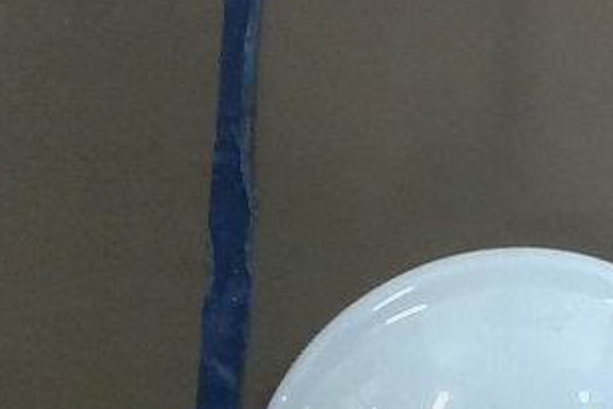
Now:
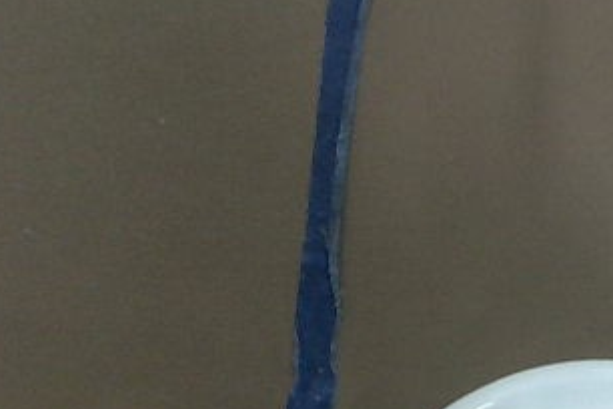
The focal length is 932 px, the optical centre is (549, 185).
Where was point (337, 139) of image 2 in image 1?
[245, 36]
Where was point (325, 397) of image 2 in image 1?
[242, 299]
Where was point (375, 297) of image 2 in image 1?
[289, 196]
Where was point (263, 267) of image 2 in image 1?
[174, 169]
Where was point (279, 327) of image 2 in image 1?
[192, 229]
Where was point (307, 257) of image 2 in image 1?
[218, 157]
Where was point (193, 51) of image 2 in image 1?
out of view
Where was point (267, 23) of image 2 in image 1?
out of view
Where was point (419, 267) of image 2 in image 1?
[333, 165]
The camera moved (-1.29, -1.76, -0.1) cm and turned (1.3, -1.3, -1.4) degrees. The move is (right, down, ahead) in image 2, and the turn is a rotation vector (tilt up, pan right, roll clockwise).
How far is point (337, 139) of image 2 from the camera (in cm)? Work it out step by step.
Match in image 1: (245, 36)
Lens distortion: small
With the camera's turn undone = (245, 36) rotated by (-1.3, 1.3, 1.4) degrees = (273, 52)
Shift in y = 52 - 139 = -87 px
Pixels from centre = 52 - 185 = -133 px
Depth = (focal length * move down - pixels from centre * move ahead) / shift = (932 * (-1.76) - (-133) * (-0.1)) / (-87) = (-1640.32 - 13.3) / (-87) = -1653.62 / (-87) = 19.0 cm
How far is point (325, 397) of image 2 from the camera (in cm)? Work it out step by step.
Match in image 1: (242, 299)
Lens distortion: small
With the camera's turn undone = (242, 299) rotated by (-1.3, 1.3, 1.4) degrees = (261, 312)
Shift in y = 312 - 397 = -85 px
Pixels from centre = 312 - 185 = 127 px
Depth = (focal length * move down - pixels from centre * move ahead) / shift = (932 * (-1.76) - 127 * (-0.1)) / (-85) = (-1640.32 - (-12.7)) / (-85) = -1627.62 / (-85) = 19.1 cm
